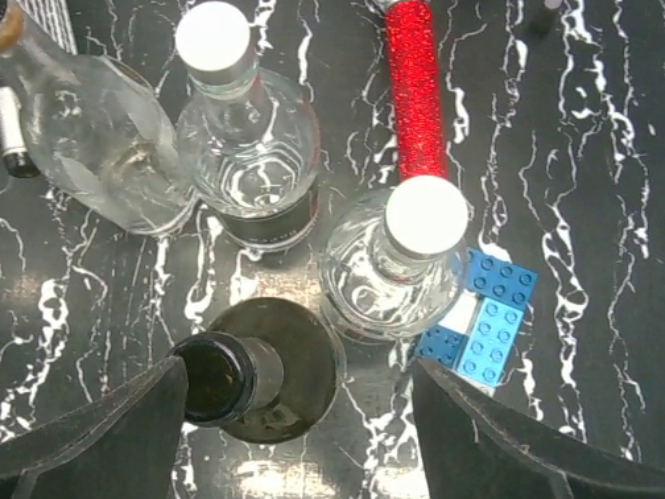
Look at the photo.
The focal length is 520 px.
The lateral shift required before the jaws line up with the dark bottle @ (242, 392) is two centimetres left.
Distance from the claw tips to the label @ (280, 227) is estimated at twenty-four centimetres.
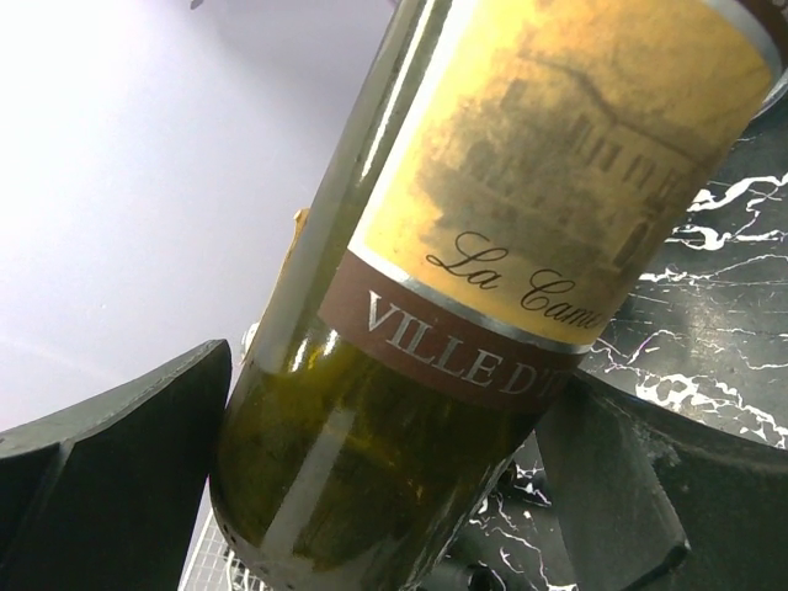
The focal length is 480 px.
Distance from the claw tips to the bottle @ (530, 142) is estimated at nine centimetres.
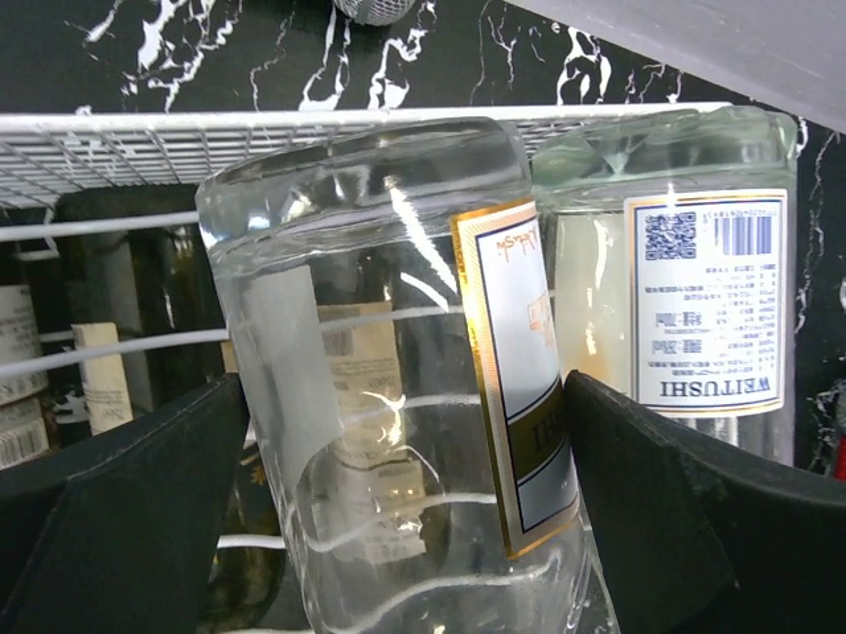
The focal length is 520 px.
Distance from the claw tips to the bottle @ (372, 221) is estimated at six centimetres.
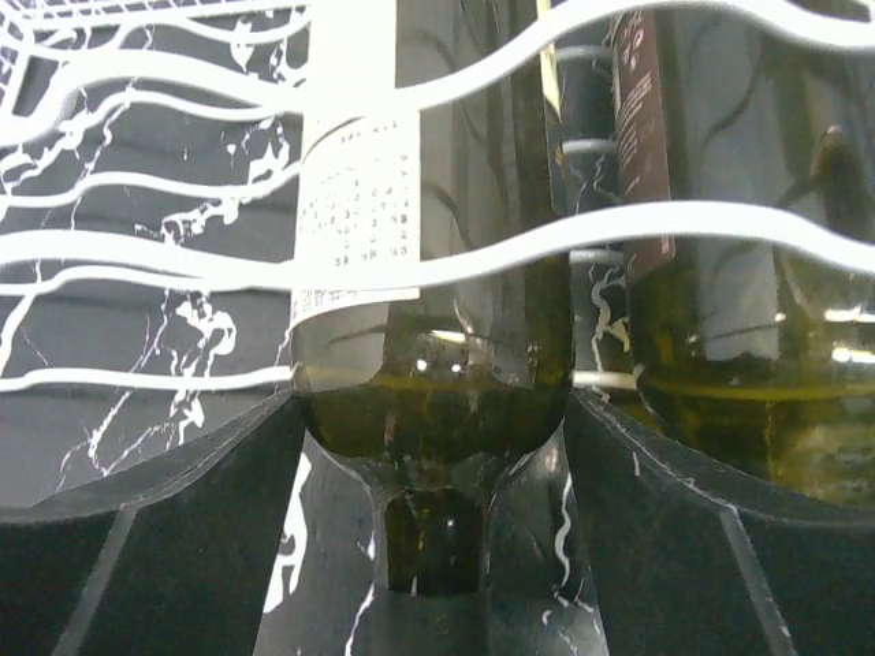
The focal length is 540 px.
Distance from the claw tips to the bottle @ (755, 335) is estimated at eight centimetres.
